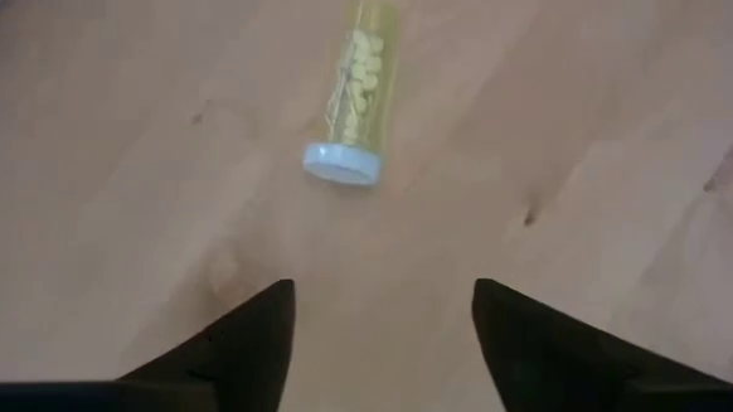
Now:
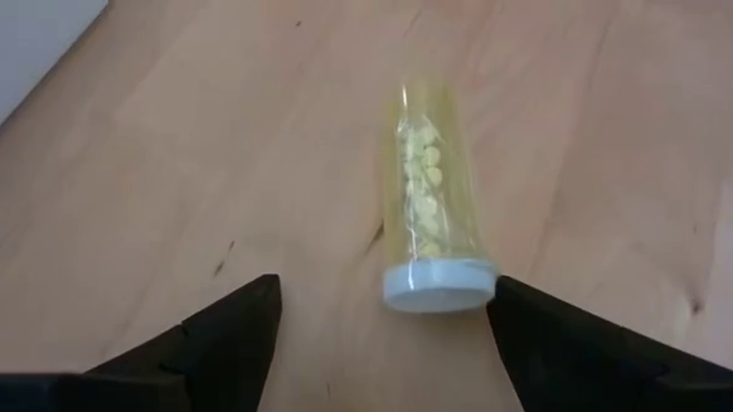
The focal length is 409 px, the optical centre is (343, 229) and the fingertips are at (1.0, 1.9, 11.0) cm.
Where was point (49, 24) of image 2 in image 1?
out of view
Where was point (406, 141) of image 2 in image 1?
[357, 46]
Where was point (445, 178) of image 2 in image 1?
[378, 84]
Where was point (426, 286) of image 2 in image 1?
[327, 163]
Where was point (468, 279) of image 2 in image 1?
[359, 164]
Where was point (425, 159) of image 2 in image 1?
[367, 65]
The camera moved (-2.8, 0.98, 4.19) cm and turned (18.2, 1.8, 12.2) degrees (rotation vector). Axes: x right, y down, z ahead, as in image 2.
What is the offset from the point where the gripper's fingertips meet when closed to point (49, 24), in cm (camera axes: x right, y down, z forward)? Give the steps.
In image 1: out of view, so can't triangulate
Depth: about 14.4 cm
Right of the camera: about -10.5 cm
Down from the camera: about -7.3 cm
From the fingertips = (right, down, depth) - fingertips = (-10.5, -7.3, 14.4) - (1.0, 1.9, 11.0) = (-11.5, -9.2, 3.4) cm
Between the fingers? no
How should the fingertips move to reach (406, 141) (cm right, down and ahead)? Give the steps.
In image 1: (357, 46)
Lens distortion: small
With the camera's turn undone = (357, 46) rotated by (-18.2, -1.8, -12.2) degrees = (321, 188)
Parallax in x = 321 - 406 = -85 px
Pixels from centre = 321 - 343 = -22 px
Depth = (focal length * move right - pixels from centre * move ahead) / parallax = (409 * (-2.8) - (-22) * 4.19) / (-85) = (-1145.2 - (-92.18)) / (-85) = -1053.02 / (-85) = 12.4 cm
Right of the camera = (x - centre x) * depth / focal length = (406 - 343) * 12.4 / 409 = 1.9 cm
Down from the camera = (y - centre y) * depth / focal length = (141 - 229) * 12.4 / 409 = -2.7 cm
From the fingertips = (right, down, depth) - fingertips = (1.9, -2.7, 12.4) - (1.0, 1.9, 11.0) = (0.9, -4.6, 1.4) cm
Between the fingers? no
